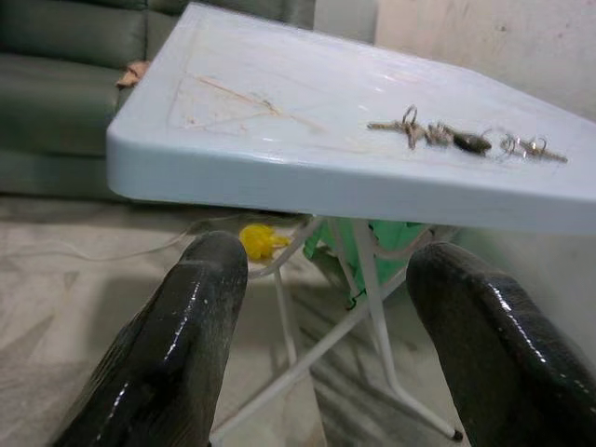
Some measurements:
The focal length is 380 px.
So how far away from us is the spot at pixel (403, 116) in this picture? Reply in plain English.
Around 42.1 centimeters.

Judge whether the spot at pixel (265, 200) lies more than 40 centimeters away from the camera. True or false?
false

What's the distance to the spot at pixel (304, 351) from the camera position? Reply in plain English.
Maybe 101.4 centimeters.

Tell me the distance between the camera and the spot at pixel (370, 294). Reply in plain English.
It's about 67.1 centimeters away.

